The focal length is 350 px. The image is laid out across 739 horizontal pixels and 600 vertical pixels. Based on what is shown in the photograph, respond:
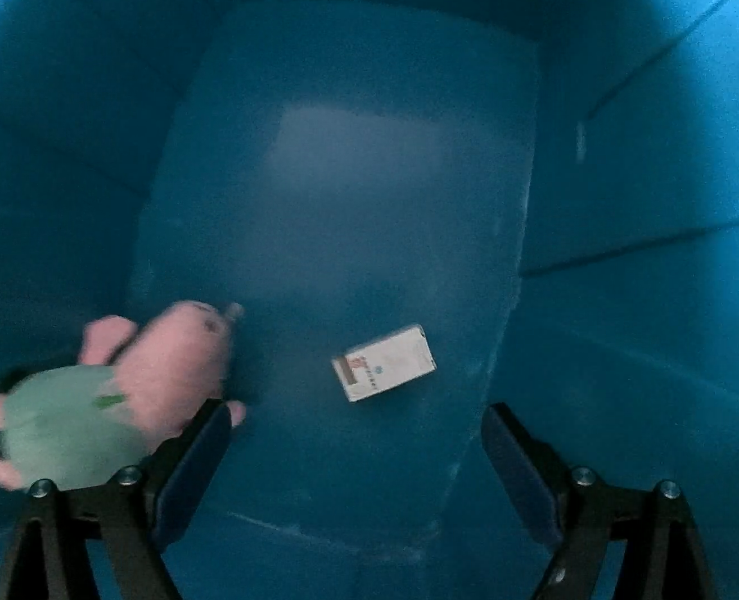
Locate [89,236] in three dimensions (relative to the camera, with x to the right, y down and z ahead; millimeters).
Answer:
(-228, -55, 210)

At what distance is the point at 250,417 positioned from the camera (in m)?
0.25

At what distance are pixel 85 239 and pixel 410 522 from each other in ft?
1.18

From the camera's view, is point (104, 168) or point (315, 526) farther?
point (315, 526)

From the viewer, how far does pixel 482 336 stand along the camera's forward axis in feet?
0.80

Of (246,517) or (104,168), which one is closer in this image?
(104,168)

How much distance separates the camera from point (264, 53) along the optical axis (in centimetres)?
24.7

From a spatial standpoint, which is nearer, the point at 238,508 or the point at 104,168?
the point at 104,168

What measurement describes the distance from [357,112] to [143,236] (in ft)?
0.69

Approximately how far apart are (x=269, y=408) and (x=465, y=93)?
0.986ft

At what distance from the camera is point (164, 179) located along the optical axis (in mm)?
251

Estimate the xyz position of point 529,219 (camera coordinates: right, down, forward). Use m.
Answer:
(0.120, -0.060, 0.235)

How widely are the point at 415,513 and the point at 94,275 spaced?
33.9 cm

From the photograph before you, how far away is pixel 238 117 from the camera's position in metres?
0.25

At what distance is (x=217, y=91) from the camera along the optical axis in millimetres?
249

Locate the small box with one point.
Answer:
(384, 362)

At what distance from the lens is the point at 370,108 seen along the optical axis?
245 mm

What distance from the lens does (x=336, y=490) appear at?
24.9 centimetres
